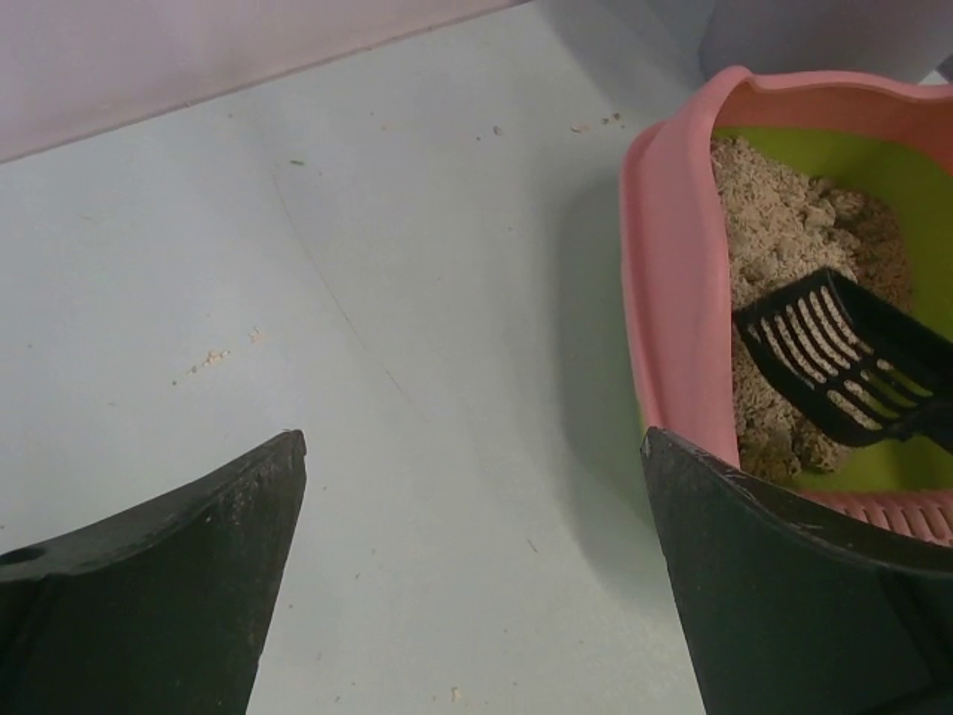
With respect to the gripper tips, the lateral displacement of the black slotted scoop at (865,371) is 24.6 cm right.
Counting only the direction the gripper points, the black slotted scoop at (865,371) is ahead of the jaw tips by 14.5 cm.
